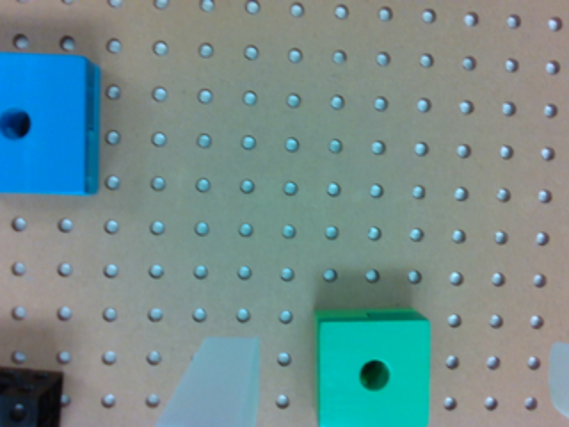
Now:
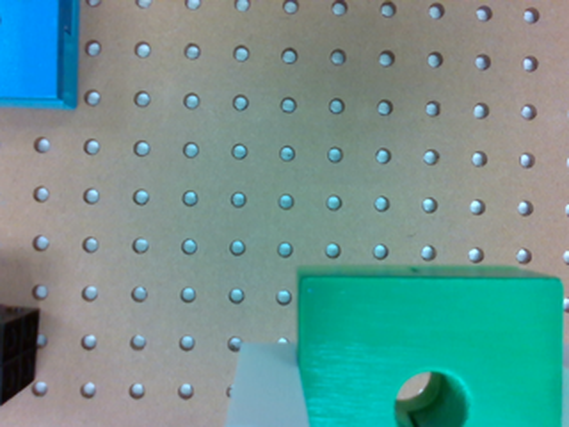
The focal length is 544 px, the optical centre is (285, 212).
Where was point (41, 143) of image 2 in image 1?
[64, 223]
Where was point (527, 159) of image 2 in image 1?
[501, 236]
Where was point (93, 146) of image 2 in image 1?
[112, 226]
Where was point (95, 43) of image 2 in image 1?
[114, 132]
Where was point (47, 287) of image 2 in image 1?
[70, 352]
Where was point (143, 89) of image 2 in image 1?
[159, 175]
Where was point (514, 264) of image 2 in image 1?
[488, 329]
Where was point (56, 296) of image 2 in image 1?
[78, 360]
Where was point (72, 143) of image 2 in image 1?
[93, 223]
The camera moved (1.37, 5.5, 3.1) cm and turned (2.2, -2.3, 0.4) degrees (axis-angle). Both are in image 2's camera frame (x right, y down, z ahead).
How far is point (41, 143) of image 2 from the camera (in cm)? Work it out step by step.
In image 1: (64, 223)
Lens distortion: small
Corrected for the turn = (64, 223) rotated by (-2.2, 2.3, -0.4) degrees = (89, 245)
Shift in y = 245 - 143 = 102 px
Pixels from centre = 245 - 212 = 33 px
Depth = (focal length * move down - pixels from centre * move ahead) / shift = (544 * 5.5 - 33 * 3.1) / 102 = (2992 - 102.3) / 102 = 2889.7 / 102 = 28.3 cm
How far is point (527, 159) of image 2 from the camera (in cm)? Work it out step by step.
In image 1: (501, 236)
Lens distortion: small
Corrected for the turn = (501, 236) rotated by (-2.2, 2.3, -0.4) degrees = (528, 256)
Shift in y = 256 - 159 = 97 px
Pixels from centre = 256 - 212 = 44 px
Depth = (focal length * move down - pixels from centre * move ahead) / shift = (544 * 5.5 - 44 * 3.1) / 97 = (2992 - 136.4) / 97 = 2855.6 / 97 = 29.4 cm
